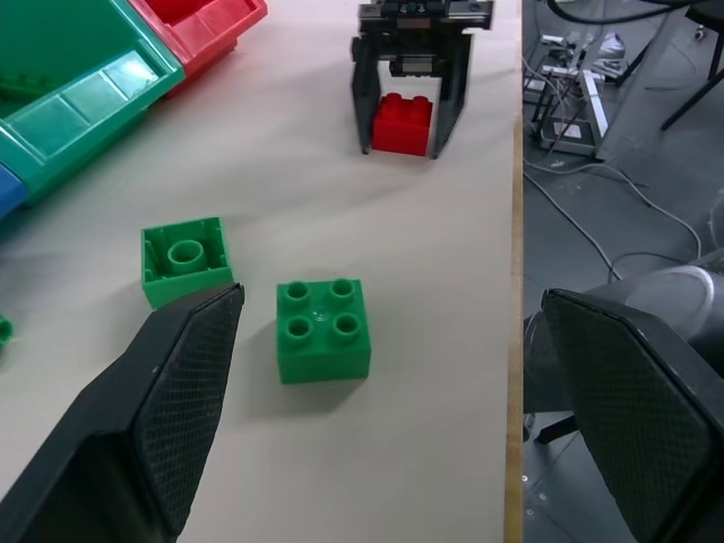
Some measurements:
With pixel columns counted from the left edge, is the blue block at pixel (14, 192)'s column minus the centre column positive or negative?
Negative
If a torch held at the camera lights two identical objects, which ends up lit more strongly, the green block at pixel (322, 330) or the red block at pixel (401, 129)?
The green block
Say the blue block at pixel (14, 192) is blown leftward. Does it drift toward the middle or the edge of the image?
The edge
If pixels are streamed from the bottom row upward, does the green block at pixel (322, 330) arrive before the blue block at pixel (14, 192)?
Yes
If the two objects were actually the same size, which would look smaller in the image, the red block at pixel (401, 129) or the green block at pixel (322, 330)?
The red block
